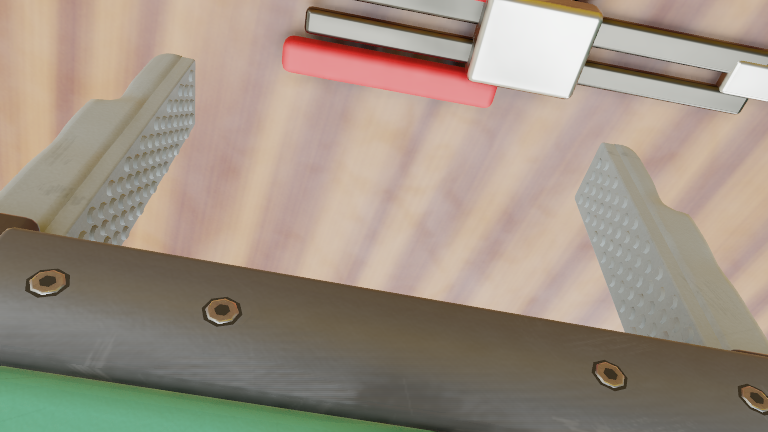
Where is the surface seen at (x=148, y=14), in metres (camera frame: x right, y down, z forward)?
(-0.128, -0.110, 0.318)

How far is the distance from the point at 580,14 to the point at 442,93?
0.080 meters

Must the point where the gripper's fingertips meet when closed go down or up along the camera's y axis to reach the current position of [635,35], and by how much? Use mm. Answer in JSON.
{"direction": "up", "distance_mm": 71}

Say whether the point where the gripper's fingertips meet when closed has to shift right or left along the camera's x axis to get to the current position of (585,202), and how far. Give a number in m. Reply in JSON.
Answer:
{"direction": "right", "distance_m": 0.053}

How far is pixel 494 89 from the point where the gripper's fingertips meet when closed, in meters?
0.176

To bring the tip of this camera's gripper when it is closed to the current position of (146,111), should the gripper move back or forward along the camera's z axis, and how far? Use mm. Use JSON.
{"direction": "back", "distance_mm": 36}

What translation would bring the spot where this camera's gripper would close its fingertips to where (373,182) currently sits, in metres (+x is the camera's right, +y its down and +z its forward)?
(-0.011, 0.002, 0.216)

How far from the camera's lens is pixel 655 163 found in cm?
36.3

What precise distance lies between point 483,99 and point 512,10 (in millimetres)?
51

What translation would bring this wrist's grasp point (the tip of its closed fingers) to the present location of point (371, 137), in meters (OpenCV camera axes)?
(-0.011, -0.025, 0.196)

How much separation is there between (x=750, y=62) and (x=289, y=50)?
247 mm

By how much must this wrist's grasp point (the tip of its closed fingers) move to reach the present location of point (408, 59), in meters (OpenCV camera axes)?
(0.010, -0.062, 0.157)

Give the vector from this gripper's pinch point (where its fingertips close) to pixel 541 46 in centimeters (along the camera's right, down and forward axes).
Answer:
(7.8, -6.4, 13.9)

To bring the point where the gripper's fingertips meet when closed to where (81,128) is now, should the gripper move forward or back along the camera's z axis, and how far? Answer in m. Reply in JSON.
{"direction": "back", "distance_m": 0.046}

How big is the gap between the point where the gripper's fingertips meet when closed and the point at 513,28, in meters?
0.164

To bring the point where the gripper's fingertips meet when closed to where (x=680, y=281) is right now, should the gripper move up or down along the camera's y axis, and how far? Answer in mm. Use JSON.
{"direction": "down", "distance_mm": 37}

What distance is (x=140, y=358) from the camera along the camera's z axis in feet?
0.212

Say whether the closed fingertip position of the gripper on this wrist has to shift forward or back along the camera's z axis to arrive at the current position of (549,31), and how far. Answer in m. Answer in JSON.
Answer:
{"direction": "forward", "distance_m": 0.134}

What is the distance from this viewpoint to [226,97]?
0.347m

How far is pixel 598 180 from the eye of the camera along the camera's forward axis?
158mm
